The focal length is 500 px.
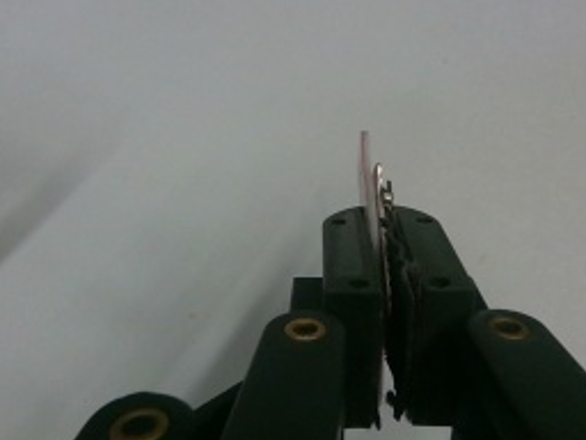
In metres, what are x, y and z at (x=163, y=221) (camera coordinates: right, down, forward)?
(-0.043, 0.000, 0.169)

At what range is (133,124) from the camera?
7.55 inches

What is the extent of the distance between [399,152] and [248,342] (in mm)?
86

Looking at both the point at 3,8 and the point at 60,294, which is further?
the point at 3,8

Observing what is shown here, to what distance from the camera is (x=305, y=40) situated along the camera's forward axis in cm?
21.2

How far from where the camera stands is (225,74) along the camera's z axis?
0.667 feet

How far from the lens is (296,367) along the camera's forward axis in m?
0.06

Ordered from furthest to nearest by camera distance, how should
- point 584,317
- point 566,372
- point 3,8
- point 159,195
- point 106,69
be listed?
point 3,8
point 106,69
point 159,195
point 584,317
point 566,372

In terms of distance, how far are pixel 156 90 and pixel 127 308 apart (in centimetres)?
9.1

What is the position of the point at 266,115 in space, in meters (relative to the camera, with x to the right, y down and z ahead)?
(-0.010, -0.039, 0.191)

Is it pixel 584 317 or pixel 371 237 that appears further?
pixel 584 317

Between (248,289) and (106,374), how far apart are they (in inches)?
1.82

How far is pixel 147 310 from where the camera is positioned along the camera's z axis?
15.3cm

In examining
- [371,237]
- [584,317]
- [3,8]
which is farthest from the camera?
[3,8]

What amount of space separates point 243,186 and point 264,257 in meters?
0.03

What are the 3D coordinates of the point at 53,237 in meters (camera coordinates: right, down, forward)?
(-0.078, 0.006, 0.168)

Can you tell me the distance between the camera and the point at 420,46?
0.676 feet

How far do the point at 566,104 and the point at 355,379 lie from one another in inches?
6.33

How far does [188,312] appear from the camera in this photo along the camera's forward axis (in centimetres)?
15.1

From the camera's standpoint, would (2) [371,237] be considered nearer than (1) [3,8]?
Yes

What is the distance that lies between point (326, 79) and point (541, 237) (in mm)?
101

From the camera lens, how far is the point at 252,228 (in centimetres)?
16.6

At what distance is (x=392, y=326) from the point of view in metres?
0.09
